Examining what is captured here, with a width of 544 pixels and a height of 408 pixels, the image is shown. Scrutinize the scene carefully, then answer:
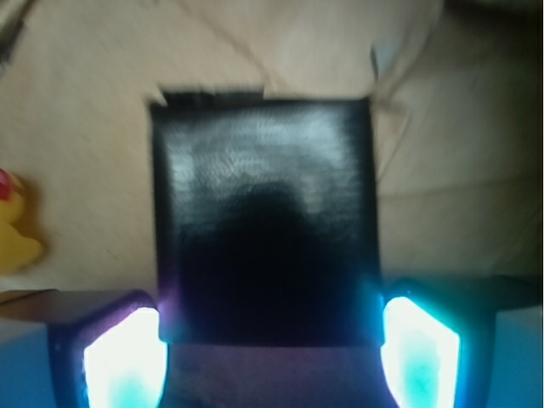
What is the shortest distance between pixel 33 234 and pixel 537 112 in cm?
15.2

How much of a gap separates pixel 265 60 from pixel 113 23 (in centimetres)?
4.5

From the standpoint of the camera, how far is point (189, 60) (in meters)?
0.074

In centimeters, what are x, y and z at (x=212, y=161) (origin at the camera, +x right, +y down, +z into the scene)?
(-1.3, -1.3, 7.6)

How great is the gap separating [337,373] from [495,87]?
0.090m

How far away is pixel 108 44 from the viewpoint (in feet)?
0.246

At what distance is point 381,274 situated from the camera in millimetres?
76

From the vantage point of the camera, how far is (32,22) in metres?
0.075

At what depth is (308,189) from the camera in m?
0.074

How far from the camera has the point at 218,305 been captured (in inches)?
2.99

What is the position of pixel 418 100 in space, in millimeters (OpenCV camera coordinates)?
(42, -28, 71)

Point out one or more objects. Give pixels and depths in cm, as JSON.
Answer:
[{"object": "duck", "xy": [12, 248], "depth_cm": 7.5}, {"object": "black box", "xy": [263, 221], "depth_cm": 7.6}]

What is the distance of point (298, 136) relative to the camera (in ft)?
0.242

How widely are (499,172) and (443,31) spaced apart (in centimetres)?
4.0

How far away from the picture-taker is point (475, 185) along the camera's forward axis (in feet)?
0.233
